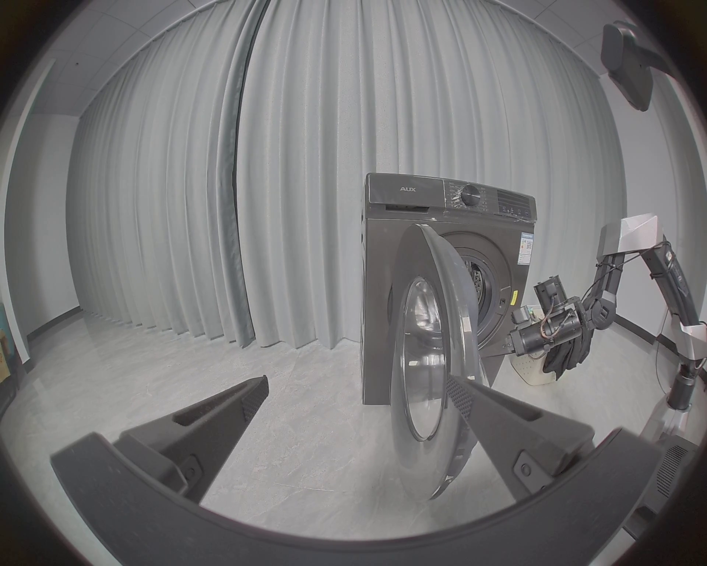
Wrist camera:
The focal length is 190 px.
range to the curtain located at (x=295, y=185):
88 cm
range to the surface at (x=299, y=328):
108 cm
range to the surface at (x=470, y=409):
7 cm
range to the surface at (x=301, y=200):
91 cm
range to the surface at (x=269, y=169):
85 cm
